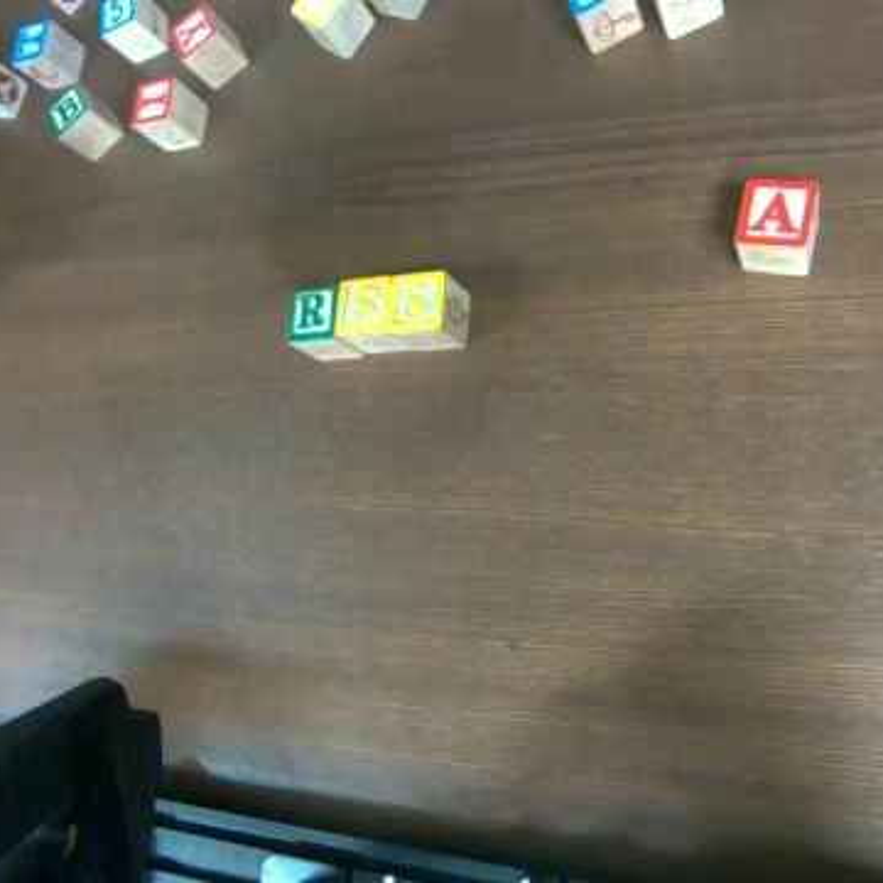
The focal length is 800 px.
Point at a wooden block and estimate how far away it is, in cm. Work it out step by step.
Location: (778, 224)
Endpoints: (774, 273), (781, 181)
Size in the image = sqrt((781 - 774)^2 + (273 - 181)^2) = 92 px
True size ≈ 4.0 cm
Distance = focal length * true size / size in the image = 800 * 4.0 / 92 = 34.8 cm
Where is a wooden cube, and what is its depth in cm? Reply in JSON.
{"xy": [84, 123], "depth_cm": 52.3}
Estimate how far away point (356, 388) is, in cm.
43.4
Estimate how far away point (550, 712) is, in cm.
36.0
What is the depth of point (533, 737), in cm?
36.0
